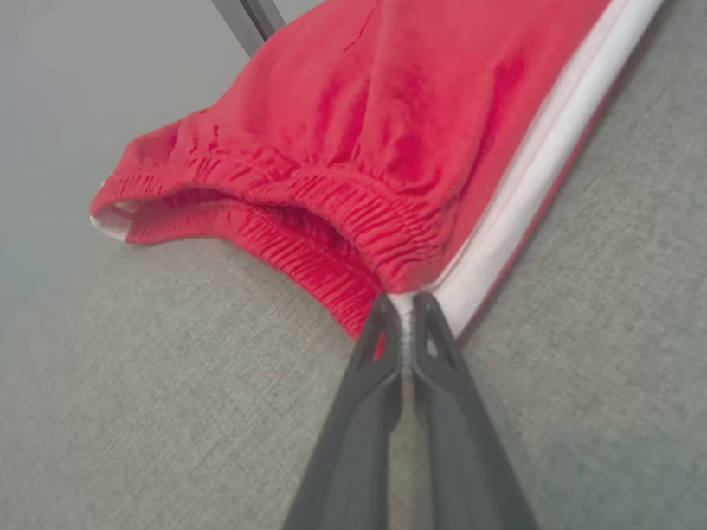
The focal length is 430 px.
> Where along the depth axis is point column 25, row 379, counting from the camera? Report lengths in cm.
Maybe 20.4 cm.
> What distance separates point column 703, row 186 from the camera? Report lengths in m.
Depth: 0.112 m.
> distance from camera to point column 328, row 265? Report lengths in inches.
Somewhere near 5.4 in.
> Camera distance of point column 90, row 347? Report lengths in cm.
I'd say 19.4 cm.
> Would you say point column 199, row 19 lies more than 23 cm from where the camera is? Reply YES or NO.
YES.
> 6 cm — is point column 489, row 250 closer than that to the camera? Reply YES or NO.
NO.
